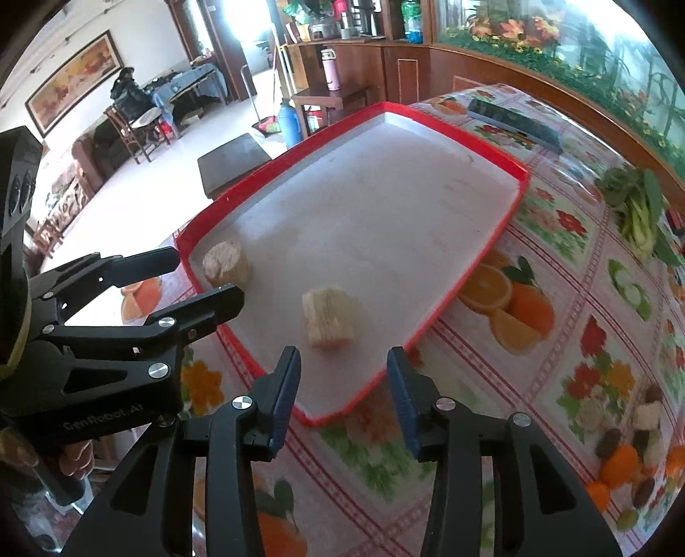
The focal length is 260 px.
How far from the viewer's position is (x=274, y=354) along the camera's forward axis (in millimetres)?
171

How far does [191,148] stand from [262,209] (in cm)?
271.9

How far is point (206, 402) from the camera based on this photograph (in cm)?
15.8

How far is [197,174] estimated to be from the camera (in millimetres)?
1776

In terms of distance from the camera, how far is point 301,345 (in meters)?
0.171

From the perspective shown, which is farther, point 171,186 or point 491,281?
point 171,186

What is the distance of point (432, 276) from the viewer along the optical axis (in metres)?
0.183

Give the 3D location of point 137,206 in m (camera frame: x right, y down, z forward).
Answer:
(-1.819, -0.713, 1.773)

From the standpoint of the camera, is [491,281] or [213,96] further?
[213,96]

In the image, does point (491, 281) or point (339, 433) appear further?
point (491, 281)

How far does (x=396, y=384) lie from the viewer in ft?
0.318

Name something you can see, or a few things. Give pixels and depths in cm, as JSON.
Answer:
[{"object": "red-rimmed tray", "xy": [428, 243], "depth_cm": 19.8}, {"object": "worktop", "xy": [556, 342], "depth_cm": 14.4}]

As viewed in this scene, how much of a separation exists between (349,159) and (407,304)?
175 mm

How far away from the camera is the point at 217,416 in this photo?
68 millimetres

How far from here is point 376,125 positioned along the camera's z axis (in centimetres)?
28.7

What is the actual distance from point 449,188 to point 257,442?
0.248m

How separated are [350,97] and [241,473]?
143.6cm

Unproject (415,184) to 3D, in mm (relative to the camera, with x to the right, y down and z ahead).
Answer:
(72, -97, 232)
